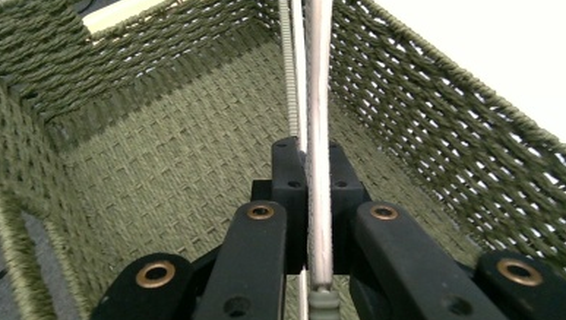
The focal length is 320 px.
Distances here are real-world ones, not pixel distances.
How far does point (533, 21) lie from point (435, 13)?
0.12 m

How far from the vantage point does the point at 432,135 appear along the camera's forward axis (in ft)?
0.78

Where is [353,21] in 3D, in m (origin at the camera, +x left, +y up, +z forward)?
(-0.054, 0.106, 0.243)

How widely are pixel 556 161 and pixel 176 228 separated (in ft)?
0.86

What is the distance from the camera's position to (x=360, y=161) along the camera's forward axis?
0.29m

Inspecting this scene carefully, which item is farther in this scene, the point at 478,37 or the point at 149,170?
the point at 478,37

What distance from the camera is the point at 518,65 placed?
352 millimetres

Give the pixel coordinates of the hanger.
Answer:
(318,100)

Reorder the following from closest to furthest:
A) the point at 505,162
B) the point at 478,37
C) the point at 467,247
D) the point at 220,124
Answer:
the point at 505,162 → the point at 467,247 → the point at 220,124 → the point at 478,37

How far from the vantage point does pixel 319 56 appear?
7.1cm

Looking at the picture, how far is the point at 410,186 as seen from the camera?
0.920 feet

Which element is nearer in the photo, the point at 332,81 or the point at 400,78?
the point at 400,78

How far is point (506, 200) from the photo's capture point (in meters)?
0.21

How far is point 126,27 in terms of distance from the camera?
28.7 cm

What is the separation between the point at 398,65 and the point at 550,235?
0.15 meters

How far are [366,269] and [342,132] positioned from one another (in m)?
0.24

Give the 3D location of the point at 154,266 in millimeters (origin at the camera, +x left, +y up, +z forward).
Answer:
(25, -21, 62)

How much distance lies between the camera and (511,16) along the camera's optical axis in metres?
0.39
